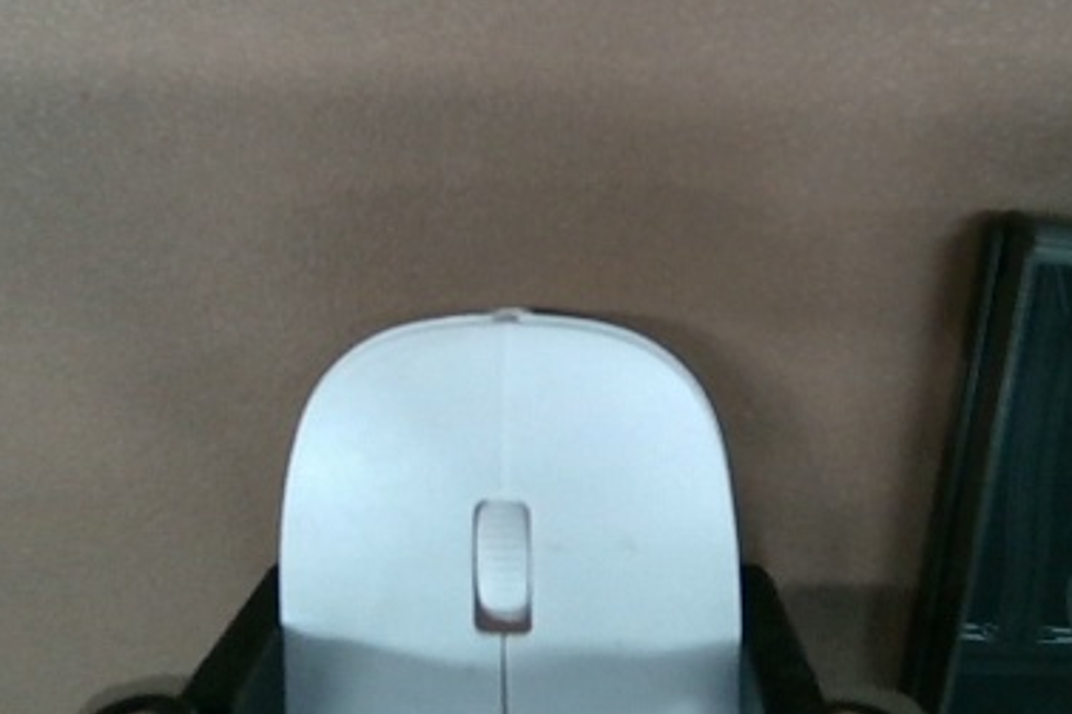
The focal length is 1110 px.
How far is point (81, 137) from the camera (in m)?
0.142
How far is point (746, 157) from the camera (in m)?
0.138
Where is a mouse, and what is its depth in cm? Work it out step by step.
Location: (507, 550)
Opposite edges: (282, 615), (737, 615)
Size in the image = 737 - 282 = 455 px
Actual size: about 5.6 cm
Depth = focal length * actual size / size in the image = 1110 * 5.6 / 455 = 13.7 cm
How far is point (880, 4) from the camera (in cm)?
13.4
